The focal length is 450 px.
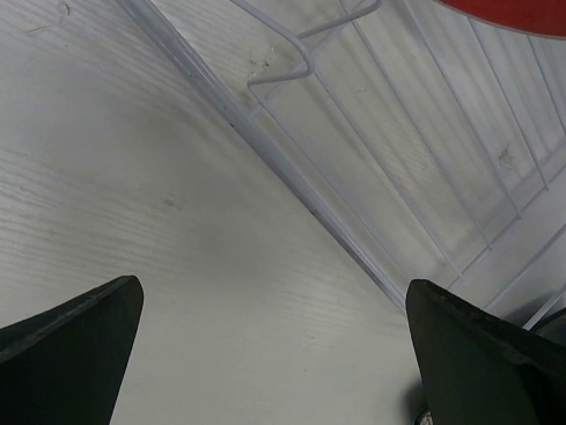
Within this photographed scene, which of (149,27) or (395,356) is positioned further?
(395,356)

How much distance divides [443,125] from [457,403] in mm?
228

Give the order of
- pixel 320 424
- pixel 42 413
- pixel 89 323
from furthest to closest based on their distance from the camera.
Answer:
pixel 320 424 → pixel 89 323 → pixel 42 413

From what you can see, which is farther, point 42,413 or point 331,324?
point 331,324

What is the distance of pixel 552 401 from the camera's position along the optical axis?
0.216 ft

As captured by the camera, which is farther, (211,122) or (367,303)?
(367,303)

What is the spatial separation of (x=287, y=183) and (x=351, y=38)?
88 mm

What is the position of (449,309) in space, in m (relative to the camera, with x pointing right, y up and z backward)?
(0.041, -0.024, -0.110)

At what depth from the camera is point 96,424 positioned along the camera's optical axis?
0.115 meters

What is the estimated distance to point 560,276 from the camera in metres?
0.392

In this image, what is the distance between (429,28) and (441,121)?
5.7 cm

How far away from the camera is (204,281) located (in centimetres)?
26.8

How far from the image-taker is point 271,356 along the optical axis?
30.3 cm

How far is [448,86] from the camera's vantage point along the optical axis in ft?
0.946

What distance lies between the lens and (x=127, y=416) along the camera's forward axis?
0.908 ft

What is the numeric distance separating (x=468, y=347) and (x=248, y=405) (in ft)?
0.803

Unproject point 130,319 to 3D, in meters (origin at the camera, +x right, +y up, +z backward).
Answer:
(-0.048, -0.034, -0.141)

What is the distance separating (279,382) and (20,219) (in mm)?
194

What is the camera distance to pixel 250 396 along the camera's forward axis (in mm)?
307

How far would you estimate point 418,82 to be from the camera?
0.279 m

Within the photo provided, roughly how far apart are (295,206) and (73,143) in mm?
125

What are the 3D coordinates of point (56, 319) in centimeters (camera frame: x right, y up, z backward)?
(-5.2, -2.4, -10.3)

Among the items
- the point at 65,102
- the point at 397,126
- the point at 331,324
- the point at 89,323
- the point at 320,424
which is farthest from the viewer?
the point at 320,424
